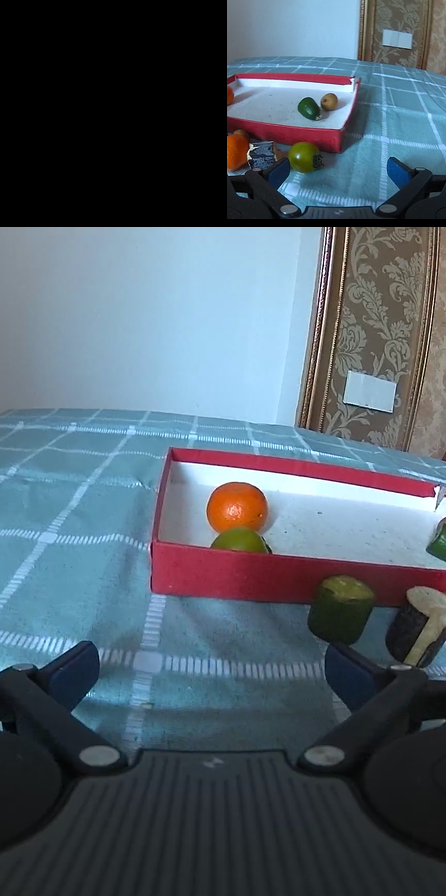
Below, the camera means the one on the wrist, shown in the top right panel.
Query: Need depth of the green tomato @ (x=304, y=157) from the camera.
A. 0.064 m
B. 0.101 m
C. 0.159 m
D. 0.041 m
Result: C
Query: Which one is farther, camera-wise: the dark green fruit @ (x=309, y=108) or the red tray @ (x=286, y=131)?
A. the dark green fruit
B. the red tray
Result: A
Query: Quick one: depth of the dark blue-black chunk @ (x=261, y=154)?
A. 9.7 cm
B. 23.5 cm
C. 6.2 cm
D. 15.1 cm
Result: D
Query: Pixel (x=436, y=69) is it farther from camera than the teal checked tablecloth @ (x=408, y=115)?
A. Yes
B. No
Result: A
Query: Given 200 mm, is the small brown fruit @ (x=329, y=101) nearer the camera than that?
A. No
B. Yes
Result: A
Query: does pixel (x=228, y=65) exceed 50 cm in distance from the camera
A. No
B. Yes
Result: B
